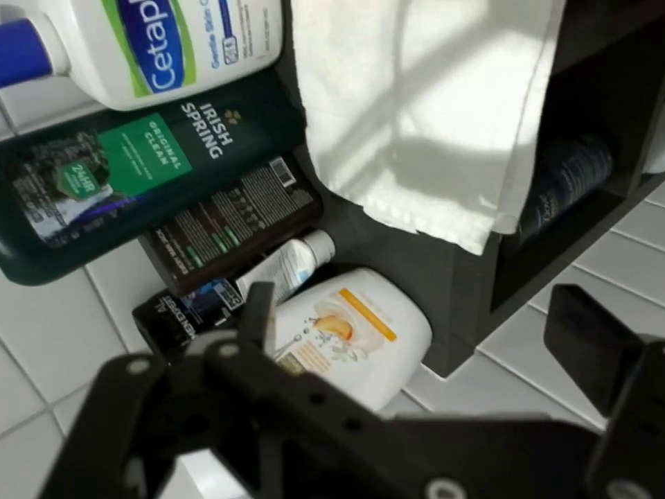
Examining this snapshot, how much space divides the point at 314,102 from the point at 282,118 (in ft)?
0.17

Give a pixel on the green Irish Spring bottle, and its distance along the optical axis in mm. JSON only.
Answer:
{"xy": [118, 179], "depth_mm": 312}

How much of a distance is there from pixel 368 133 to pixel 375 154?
14 millimetres

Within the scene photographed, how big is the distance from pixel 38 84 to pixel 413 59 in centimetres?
23.5

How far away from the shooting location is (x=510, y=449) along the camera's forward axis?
0.292 ft

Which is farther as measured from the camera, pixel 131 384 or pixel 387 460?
pixel 131 384

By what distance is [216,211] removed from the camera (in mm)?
386

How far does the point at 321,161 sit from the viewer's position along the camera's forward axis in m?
0.36

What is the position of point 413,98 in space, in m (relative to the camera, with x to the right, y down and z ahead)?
(0.045, -0.084, 0.283)

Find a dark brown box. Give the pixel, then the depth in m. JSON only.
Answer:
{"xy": [235, 225], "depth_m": 0.388}

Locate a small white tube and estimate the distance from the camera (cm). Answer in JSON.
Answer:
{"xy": [291, 267], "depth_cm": 42.9}

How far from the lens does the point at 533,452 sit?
88 millimetres

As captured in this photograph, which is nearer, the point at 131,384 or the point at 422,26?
the point at 131,384

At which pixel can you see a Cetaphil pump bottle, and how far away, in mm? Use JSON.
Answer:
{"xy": [186, 42], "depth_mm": 310}

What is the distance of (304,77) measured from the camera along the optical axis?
335 mm

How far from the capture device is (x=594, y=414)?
37.6 cm

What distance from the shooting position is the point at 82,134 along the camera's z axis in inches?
12.31

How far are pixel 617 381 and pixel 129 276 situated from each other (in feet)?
1.20

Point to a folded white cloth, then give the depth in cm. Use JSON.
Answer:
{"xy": [415, 111], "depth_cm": 28.5}

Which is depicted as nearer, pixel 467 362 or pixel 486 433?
pixel 486 433

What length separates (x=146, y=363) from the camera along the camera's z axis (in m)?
0.11

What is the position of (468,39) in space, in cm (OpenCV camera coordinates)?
(6.5, -10.0, 24.5)
